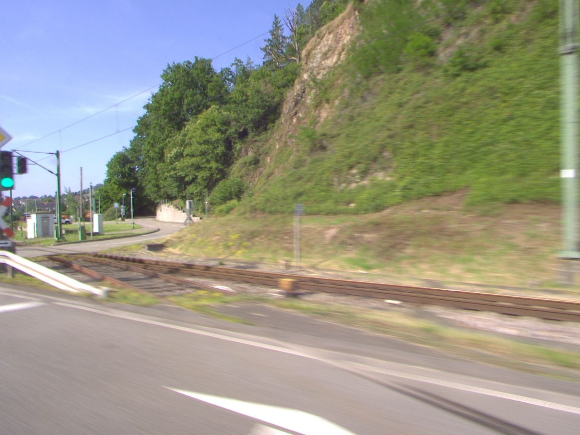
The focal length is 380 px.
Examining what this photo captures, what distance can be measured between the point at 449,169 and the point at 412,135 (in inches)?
151

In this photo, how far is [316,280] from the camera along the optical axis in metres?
11.2

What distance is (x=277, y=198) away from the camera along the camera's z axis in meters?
23.4

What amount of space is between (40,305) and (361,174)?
54.0 feet

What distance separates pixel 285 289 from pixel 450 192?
1060cm

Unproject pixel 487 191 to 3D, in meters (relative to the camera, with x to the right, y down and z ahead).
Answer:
(7.29, -0.91, 14.15)

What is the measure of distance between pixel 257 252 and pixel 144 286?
787cm

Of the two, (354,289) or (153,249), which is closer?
(354,289)

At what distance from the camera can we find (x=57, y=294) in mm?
8015

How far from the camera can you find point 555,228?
36.7 feet

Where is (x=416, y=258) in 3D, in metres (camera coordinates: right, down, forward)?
(4.16, 1.31, 12.60)

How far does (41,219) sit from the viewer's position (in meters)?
40.6

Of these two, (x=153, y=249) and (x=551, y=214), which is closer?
(x=551, y=214)

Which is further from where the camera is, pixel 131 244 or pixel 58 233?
pixel 58 233

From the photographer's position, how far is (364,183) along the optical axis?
20.4 meters

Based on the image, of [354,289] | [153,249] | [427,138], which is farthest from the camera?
[153,249]

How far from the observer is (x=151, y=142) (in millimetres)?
74705

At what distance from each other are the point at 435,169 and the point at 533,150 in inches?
154

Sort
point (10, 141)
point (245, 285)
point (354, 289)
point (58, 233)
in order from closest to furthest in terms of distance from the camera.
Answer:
1. point (354, 289)
2. point (245, 285)
3. point (10, 141)
4. point (58, 233)

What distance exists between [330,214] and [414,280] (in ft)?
28.6

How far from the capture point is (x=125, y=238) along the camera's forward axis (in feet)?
110

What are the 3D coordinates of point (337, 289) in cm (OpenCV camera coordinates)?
(112, 164, 904)

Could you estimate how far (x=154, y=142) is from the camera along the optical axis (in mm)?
75384
